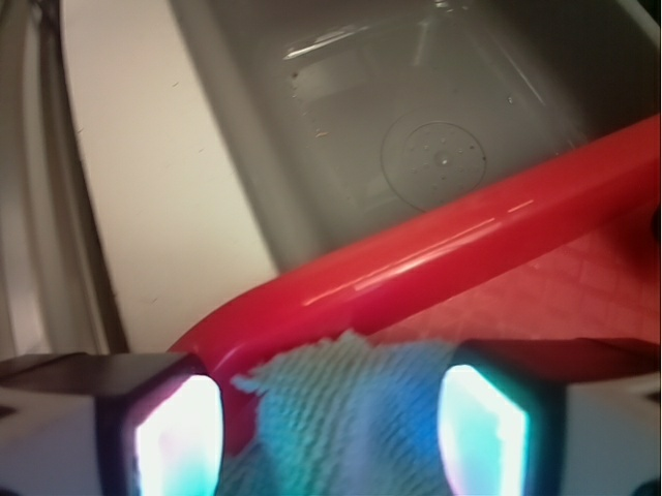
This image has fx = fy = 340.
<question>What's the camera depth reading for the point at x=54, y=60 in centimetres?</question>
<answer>Approximately 10.0 centimeters.</answer>
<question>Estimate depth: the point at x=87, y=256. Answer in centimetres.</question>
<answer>Approximately 8.5 centimeters.</answer>
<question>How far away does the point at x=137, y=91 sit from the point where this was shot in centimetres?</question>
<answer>Approximately 9.6 centimeters.</answer>
